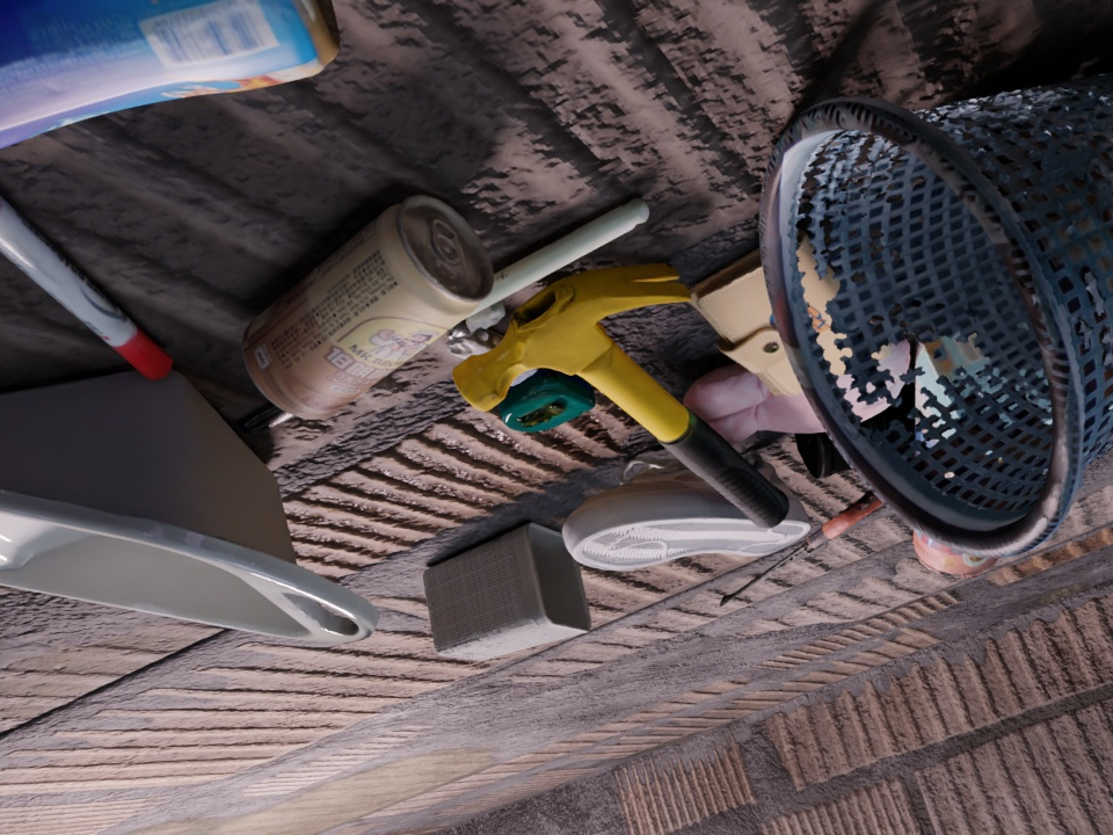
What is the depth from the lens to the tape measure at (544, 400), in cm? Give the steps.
Edges: (502, 420), (587, 382)
Real size across the line of sight: about 5.9 cm
Apparent size = sqrt((587 - 502)^2 + (420 - 382)^2) = 93 px
Focal length: about 1060 px
Depth = focal length * real size / apparent size = 1060 * 5.9 / 93 = 67.2 cm
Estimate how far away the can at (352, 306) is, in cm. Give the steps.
Edges: (263, 395), (471, 226)
Real size across the line of sight: about 12.4 cm
Apparent size = sqrt((471 - 263)^2 + (395 - 226)^2) = 268 px
Depth = focal length * real size / apparent size = 1060 * 12.4 / 268 = 49.0 cm
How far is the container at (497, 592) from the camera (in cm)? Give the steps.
Edges: (429, 613), (580, 572)
Real size across the line of sight: about 13.6 cm
Apparent size = sqrt((580 - 429)^2 + (613 - 572)^2) = 156 px
Depth = focal length * real size / apparent size = 1060 * 13.6 / 156 = 92.4 cm
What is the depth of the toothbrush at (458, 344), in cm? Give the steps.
Edges: (244, 432), (503, 317)
Real size across the line of sight: about 15.5 cm
Apparent size = sqrt((503 - 244)^2 + (432 - 317)^2) = 283 px
Depth = focal length * real size / apparent size = 1060 * 15.5 / 283 = 58.1 cm
